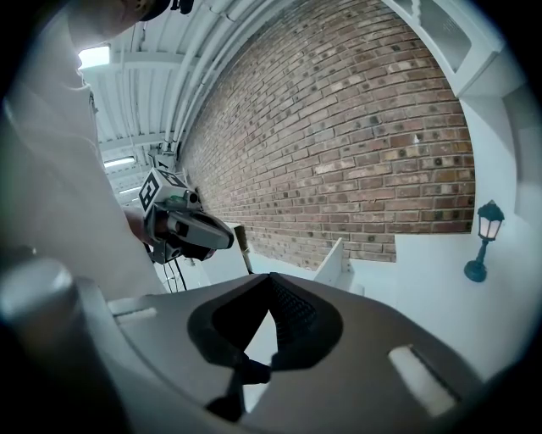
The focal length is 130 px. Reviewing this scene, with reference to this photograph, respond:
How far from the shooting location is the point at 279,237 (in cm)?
110.1

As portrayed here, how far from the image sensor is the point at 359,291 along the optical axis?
1.448ft

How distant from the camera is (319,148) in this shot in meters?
0.66

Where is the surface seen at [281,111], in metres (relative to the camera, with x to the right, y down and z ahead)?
(0.067, -0.693, 0.723)

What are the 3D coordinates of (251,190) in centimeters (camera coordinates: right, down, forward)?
(-18.4, -22.5, 117.1)

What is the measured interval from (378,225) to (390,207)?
0.11m

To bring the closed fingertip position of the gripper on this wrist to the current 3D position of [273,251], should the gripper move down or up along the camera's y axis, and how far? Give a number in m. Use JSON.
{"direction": "down", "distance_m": 0.308}

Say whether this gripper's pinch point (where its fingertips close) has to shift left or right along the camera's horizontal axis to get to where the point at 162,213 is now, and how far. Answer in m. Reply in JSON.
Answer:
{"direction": "left", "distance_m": 0.165}

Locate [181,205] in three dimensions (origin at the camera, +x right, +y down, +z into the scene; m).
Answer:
(-0.156, -0.015, 0.194)

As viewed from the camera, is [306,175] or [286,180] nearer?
[306,175]

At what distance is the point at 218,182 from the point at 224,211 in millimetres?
403

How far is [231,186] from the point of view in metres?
1.40

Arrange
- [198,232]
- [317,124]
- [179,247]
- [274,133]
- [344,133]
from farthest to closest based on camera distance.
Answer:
[274,133] → [317,124] → [344,133] → [179,247] → [198,232]

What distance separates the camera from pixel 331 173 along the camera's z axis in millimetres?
656

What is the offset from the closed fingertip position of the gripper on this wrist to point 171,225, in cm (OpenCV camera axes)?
(-14.7, -3.5, 6.1)

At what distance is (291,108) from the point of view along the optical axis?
67.1cm

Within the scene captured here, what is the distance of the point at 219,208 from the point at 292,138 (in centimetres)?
144.9

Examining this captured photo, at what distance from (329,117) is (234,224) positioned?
1388 mm

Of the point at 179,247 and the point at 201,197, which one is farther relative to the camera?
the point at 201,197

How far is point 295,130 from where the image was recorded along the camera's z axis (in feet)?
2.33

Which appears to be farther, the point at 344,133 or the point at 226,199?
the point at 226,199

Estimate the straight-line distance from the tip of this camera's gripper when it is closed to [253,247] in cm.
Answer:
141.2

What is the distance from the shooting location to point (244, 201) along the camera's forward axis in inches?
51.78

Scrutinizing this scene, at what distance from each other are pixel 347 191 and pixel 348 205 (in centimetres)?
8.0

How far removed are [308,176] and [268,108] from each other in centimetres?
59.6

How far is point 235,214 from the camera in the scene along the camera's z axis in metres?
1.52

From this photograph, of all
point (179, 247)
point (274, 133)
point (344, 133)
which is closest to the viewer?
point (179, 247)
